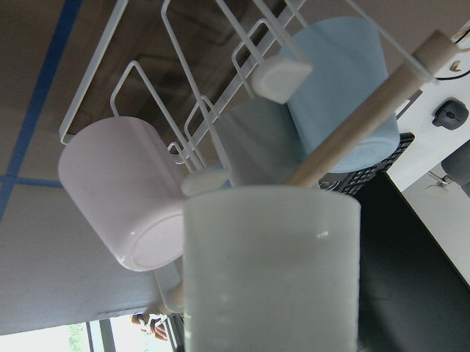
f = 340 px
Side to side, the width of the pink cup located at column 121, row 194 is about 6.3 centimeters.
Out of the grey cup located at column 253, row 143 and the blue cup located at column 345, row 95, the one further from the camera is the grey cup.
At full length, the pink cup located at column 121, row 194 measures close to 10.1 centimeters.
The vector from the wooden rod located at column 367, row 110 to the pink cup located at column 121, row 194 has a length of 13.6 centimeters.
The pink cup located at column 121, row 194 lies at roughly 19.1 centimeters from the camera.
